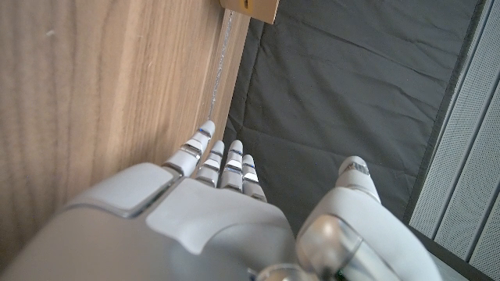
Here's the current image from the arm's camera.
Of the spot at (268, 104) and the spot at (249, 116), the spot at (249, 116) is lower.
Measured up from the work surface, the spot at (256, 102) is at 0.090 m.
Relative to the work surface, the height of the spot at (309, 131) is 0.310 m.
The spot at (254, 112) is 0.092 m above the work surface.
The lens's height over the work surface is 0.097 m.
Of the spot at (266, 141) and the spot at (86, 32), the spot at (86, 32) is lower.
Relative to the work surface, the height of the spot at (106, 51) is 0.000 m.
